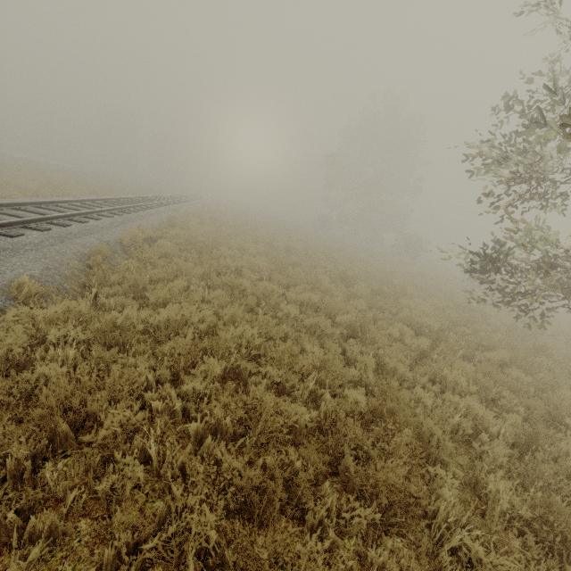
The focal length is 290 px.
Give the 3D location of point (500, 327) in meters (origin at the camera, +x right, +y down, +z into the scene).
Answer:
(8.78, 1.73, 11.63)

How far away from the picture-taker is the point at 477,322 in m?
10.9

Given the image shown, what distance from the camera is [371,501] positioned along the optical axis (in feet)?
9.96

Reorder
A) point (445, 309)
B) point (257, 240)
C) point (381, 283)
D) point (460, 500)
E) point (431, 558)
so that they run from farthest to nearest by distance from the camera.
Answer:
1. point (257, 240)
2. point (381, 283)
3. point (445, 309)
4. point (460, 500)
5. point (431, 558)

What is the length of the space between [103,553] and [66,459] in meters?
1.25

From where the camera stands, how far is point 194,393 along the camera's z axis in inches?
157

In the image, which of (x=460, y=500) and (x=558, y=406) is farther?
(x=558, y=406)

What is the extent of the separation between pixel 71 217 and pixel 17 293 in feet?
20.3

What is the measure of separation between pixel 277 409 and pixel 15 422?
9.66ft

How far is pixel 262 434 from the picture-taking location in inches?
141

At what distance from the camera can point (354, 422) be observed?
14.0 feet

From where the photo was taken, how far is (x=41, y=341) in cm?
425

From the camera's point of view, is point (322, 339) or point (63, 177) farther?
point (63, 177)

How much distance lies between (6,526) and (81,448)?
2.96 feet

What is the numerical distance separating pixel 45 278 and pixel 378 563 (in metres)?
6.86

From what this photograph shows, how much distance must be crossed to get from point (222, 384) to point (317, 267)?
33.4 ft

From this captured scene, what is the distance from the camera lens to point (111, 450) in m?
2.95

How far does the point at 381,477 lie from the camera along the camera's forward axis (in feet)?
9.64

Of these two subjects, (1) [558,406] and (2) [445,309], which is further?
(2) [445,309]

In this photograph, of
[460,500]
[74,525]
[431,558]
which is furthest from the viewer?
[460,500]

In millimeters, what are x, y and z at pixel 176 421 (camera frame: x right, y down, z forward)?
(-1414, 1760, 3693)
